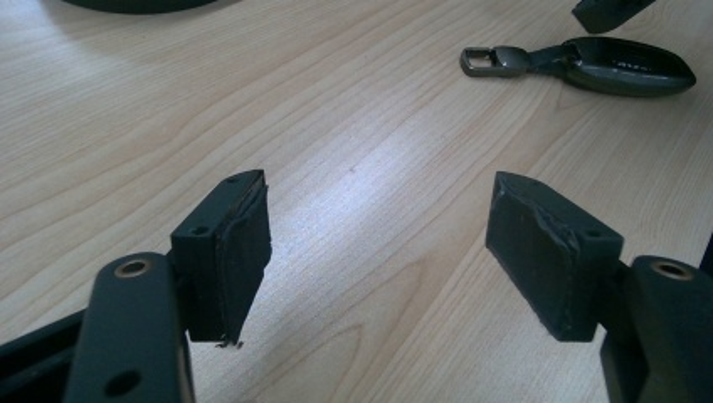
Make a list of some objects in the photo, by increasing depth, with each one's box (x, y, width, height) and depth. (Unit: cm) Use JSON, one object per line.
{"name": "black plastic part", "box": [64, 254, 131, 149], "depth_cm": 6.3}
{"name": "black plastic part", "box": [624, 257, 89, 146], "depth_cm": 6.8}
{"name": "black plastic part", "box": [0, 311, 84, 92], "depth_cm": 6.9}
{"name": "black plastic part", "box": [172, 171, 99, 173], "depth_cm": 8.7}
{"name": "black plastic part", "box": [486, 171, 138, 170], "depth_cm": 8.9}
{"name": "black key fob", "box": [461, 37, 235, 60], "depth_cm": 22.1}
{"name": "black plastic part", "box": [562, 37, 134, 60], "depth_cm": 22.1}

